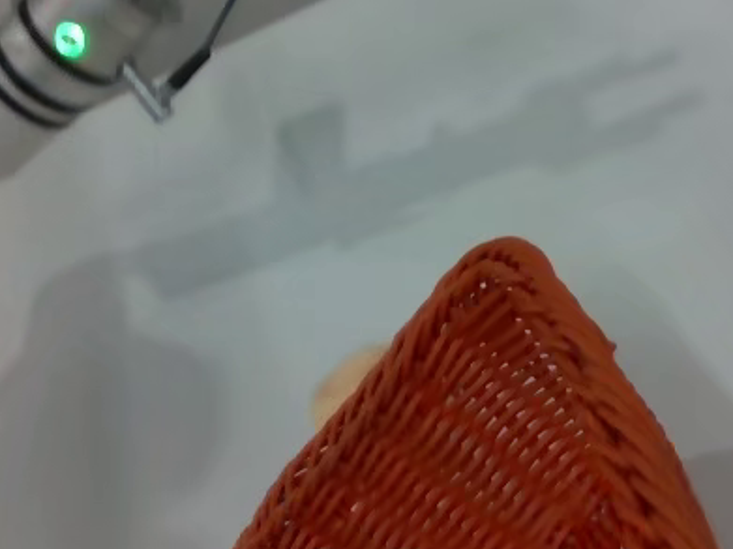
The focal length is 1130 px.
From the camera, how far is the spot at (632, 85), in centimeters?
Answer: 63.0 centimeters
Can you tell if the spot at (124, 160) is more than 200 centimeters away from the camera?
Answer: no
What's the camera depth reading for the spot at (553, 60), in centimeters?
Answer: 67.6 centimeters
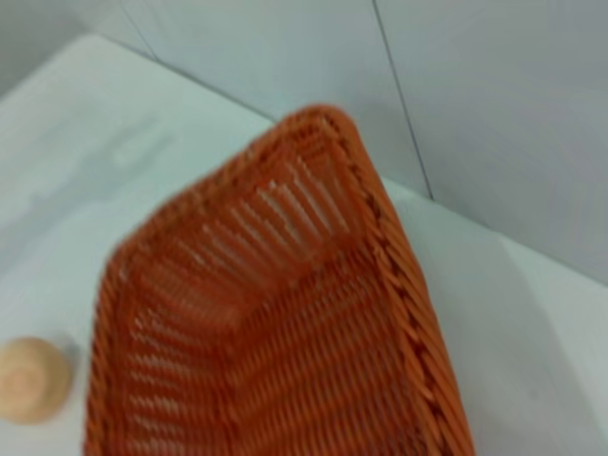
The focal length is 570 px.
From the camera, how far is the basket at (284, 313), in centimeters?
Answer: 39.0 centimeters
Can you tell if the spot at (82, 169) is more than 100 centimeters away from the camera?
Answer: no
What's the camera depth reading for the spot at (542, 245), in centimeters?
Answer: 34.8 centimeters
